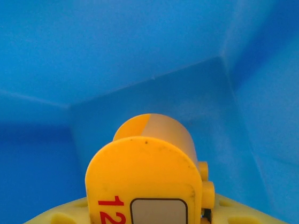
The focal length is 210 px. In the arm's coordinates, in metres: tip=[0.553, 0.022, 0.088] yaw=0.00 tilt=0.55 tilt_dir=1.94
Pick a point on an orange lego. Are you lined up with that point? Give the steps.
Orange lego: at (145, 176)
Where the gripper would land: (156, 205)
Error right in the picture ≈ 0.004 m
Error up in the picture ≈ 0.018 m
Picture right, in the arm's axes = (cos(yaw), sin(yaw)) = (cos(0.00), sin(0.00)) = (1.000, 0.000)
Picture up, in the arm's axes = (-sin(yaw), cos(yaw)) = (0.000, 1.000)
Move = error right × picture right + error up × picture up = 0.004 × (1.000, 0.000) + 0.018 × (0.000, 1.000) = (0.004, 0.018) m
Target = tip + move = (0.553, 0.022) + (0.004, 0.018) = (0.557, 0.040) m
Distance to move = √(0.004² + 0.018²) = 0.018 m
Lined up (within 0.02 m)? 0.018 < 0.02, so yes
